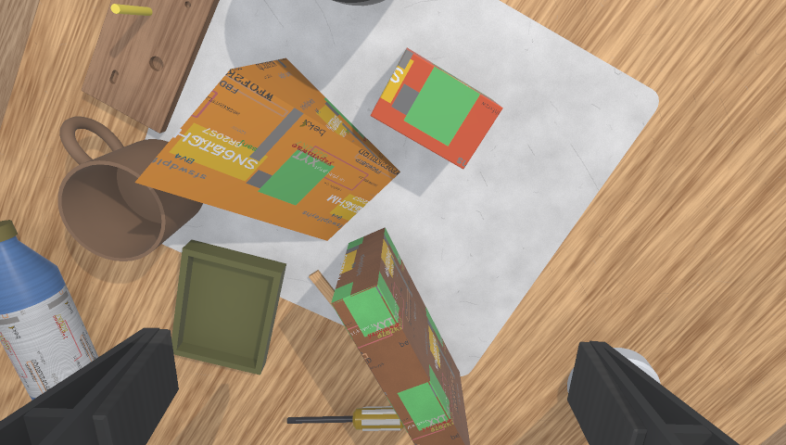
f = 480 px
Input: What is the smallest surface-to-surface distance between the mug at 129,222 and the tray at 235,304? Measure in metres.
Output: Roughly 0.018 metres
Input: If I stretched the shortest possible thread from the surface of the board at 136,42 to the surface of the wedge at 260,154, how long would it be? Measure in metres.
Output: Roughly 0.041 metres
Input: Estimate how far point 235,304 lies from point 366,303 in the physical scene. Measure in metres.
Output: Roughly 0.192 metres
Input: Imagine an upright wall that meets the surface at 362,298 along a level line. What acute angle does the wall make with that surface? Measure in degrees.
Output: Roughly 89 deg
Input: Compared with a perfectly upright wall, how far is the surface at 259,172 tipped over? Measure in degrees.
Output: Roughly 46 deg
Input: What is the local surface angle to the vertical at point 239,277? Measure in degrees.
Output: Roughly 90 deg
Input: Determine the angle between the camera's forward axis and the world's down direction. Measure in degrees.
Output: Roughly 21 deg
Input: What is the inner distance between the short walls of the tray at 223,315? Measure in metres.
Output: Roughly 0.111 metres
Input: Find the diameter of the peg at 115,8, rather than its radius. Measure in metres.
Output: Roughly 0.006 metres
